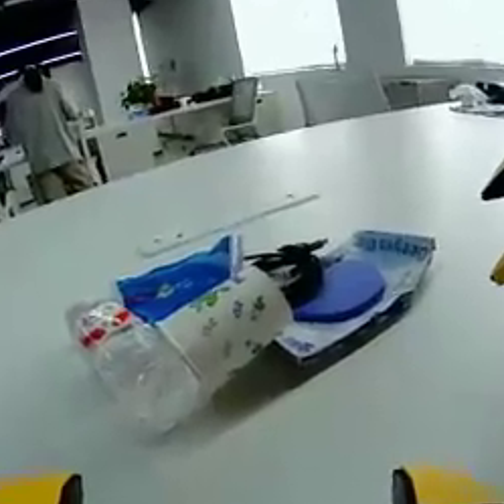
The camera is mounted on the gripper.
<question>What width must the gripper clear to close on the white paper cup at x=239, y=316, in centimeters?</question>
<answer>Around 5.0 cm, I'd say.</answer>
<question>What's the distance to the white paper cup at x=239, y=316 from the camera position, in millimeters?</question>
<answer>Somewhere near 280 mm.</answer>
